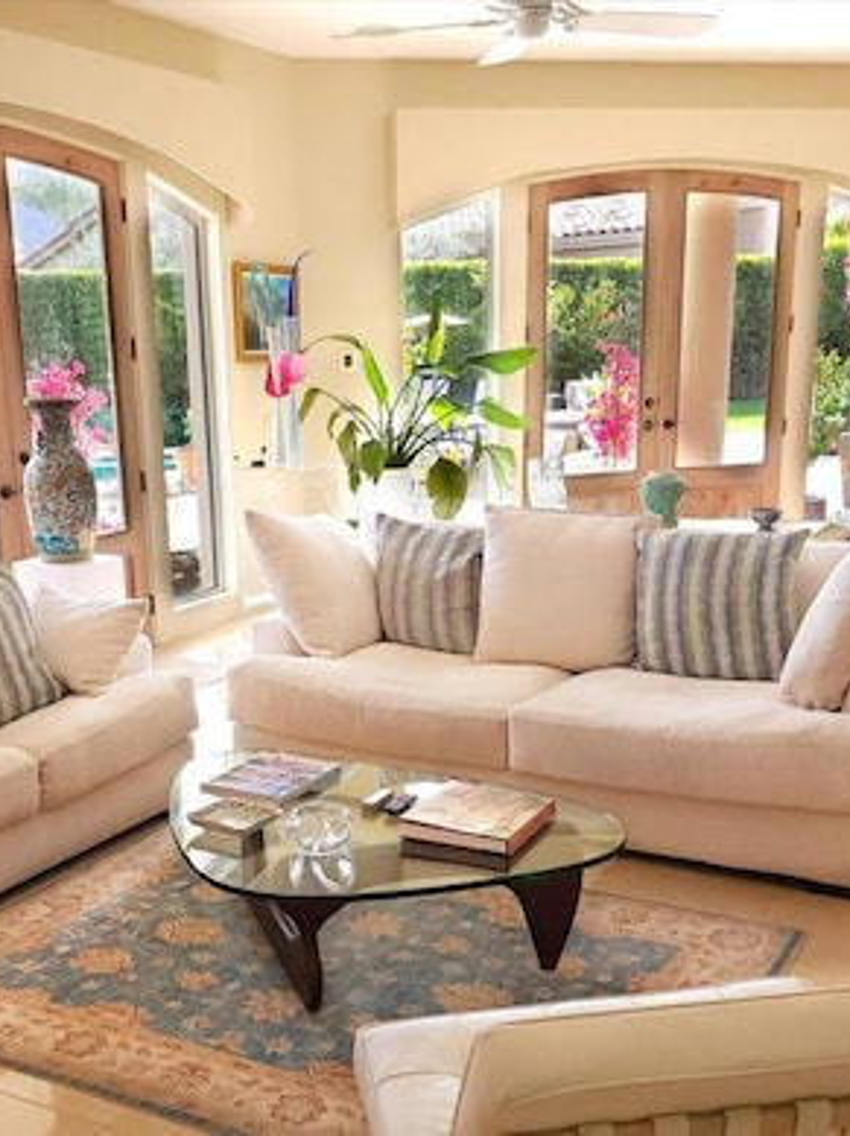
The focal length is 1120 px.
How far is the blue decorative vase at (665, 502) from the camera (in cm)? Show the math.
Edges: (663, 470), (663, 527)
Actual size ≈ 22.4 cm
Apparent size = 527 − 470 = 57 px
Depth = focal length × actual size ÷ apparent size = 1120 × 22.4 ÷ 57 = 440.1 cm
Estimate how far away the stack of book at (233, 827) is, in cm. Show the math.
Edges: (188, 817), (265, 834)
Actual size ≈ 18.3 cm
Apparent size = √((265 − 188)² + (834 − 817)²) = 79 px
Depth = focal length × actual size ÷ apparent size = 1120 × 18.3 ÷ 79 = 259.4 cm
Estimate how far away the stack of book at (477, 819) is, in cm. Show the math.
Edges: (401, 814), (541, 834)
Actual size ≈ 31.8 cm
Apparent size = √((541 − 401)² + (834 − 814)²) = 141 px
Depth = focal length × actual size ÷ apparent size = 1120 × 31.8 ÷ 141 = 252.6 cm
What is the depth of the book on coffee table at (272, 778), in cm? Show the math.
Edges: (201, 787), (341, 768)
Actual size ≈ 35.8 cm
Apparent size = √((341 − 201)² + (787 − 768)²) = 141 px
Depth = focal length × actual size ÷ apparent size = 1120 × 35.8 ÷ 141 = 284.4 cm
